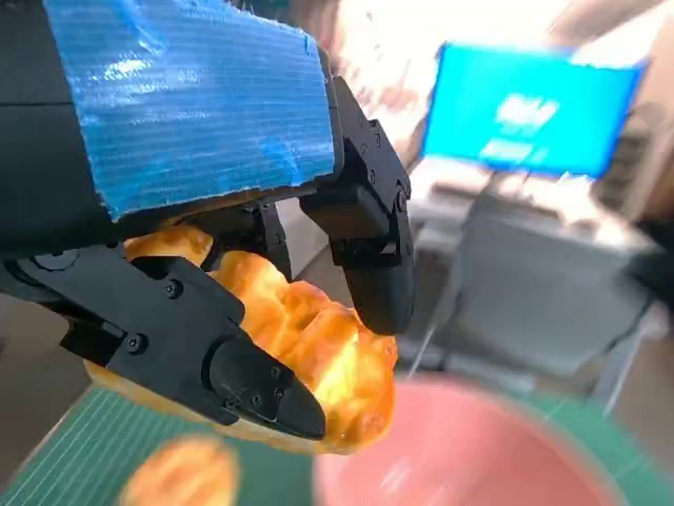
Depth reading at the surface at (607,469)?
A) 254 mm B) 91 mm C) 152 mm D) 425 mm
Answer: D) 425 mm
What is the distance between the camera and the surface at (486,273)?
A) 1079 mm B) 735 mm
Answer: A) 1079 mm
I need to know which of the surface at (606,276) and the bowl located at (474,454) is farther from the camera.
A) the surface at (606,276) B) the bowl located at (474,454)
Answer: A) the surface at (606,276)
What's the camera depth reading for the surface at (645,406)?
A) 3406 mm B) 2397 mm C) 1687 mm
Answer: C) 1687 mm
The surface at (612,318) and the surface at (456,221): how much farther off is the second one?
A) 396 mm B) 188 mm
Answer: B) 188 mm
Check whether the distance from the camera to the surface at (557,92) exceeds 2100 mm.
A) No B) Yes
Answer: A) No
